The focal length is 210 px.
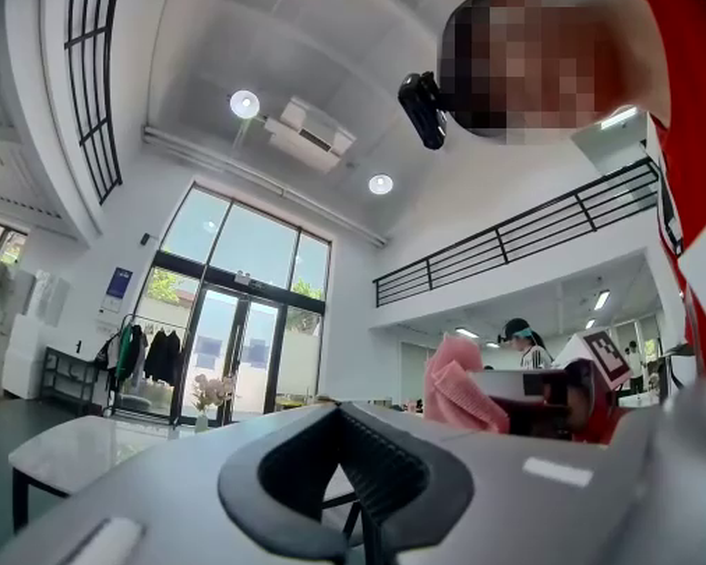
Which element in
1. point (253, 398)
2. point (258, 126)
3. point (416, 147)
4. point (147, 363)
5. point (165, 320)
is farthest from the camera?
point (416, 147)

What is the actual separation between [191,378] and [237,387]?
79.2 cm

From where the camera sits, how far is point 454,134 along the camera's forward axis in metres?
4.478

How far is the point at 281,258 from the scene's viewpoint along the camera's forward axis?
4.537m

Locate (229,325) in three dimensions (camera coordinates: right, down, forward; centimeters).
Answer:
(-219.7, 75.3, 333.6)

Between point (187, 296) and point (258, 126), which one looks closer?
point (187, 296)

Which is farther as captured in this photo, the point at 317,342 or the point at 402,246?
the point at 402,246

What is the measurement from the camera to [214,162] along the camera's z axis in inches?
133.52

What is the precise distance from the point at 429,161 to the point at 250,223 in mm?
4562

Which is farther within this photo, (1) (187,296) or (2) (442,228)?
(2) (442,228)

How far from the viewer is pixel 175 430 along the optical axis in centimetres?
191.8

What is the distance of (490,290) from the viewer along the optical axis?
330.2 centimetres

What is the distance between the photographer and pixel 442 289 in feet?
13.295

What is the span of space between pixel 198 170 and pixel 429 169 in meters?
5.368

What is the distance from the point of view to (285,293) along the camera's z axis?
421.9 cm

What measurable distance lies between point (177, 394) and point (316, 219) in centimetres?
456.8

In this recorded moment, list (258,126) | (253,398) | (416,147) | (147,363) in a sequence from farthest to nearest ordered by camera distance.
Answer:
(416,147) > (258,126) > (253,398) > (147,363)

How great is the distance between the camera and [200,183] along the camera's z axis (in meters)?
3.593

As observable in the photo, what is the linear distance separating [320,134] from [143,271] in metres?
3.689

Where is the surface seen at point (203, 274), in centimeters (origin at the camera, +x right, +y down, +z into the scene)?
(-265.0, -18.9, 322.9)

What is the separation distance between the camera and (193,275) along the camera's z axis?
311.4 cm

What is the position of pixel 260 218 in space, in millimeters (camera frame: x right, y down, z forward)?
(-2103, -1508, 4504)

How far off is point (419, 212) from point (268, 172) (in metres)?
3.764
